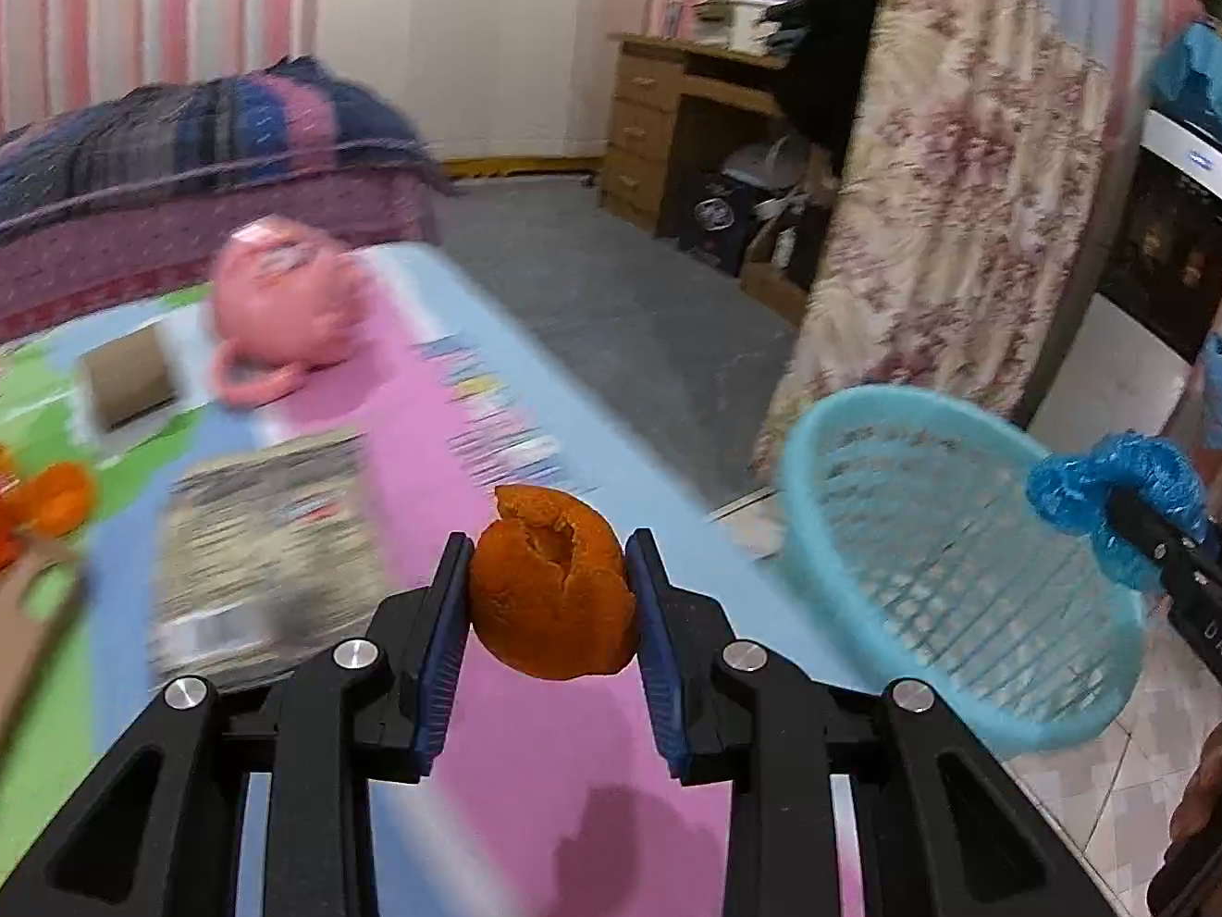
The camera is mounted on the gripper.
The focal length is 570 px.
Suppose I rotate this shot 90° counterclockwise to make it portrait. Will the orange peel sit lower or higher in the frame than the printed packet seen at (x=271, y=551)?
higher

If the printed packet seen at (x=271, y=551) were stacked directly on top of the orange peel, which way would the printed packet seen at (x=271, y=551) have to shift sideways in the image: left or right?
right

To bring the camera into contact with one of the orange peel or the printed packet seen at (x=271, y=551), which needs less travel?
the orange peel

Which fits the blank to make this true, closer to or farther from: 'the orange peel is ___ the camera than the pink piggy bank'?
closer to

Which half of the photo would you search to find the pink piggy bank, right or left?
left

